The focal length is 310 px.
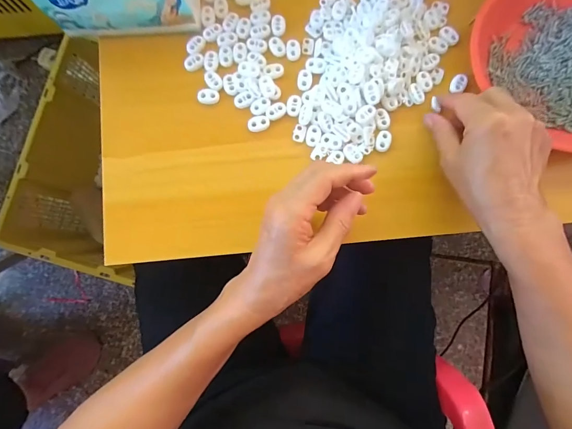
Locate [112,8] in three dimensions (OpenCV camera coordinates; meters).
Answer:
(-0.168, -0.199, 0.302)

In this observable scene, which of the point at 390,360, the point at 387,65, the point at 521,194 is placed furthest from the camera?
the point at 390,360

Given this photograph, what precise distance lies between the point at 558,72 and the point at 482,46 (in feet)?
0.275

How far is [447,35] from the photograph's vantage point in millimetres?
336

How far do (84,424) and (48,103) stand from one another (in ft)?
2.098

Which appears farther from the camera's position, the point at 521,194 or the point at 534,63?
the point at 534,63

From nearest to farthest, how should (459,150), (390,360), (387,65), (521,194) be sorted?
(521,194) < (459,150) < (387,65) < (390,360)

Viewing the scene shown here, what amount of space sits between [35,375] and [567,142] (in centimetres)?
115.4

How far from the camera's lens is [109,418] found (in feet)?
0.826

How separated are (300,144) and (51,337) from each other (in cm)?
89.4

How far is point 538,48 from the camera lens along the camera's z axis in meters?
0.332

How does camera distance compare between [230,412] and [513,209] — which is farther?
[230,412]

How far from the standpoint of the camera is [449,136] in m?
0.287

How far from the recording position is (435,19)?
33.6 cm

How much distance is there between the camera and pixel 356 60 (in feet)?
1.037

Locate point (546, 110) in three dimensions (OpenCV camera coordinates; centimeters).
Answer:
(27.1, -10.8, 32.5)

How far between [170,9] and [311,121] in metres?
0.176

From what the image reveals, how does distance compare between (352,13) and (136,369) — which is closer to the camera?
(136,369)

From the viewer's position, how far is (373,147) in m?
0.324

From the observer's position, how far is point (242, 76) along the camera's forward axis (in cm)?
32.8

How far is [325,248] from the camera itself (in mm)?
239

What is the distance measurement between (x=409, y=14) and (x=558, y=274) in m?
0.287

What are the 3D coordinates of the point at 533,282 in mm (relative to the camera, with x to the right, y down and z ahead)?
(199, 54, 251)
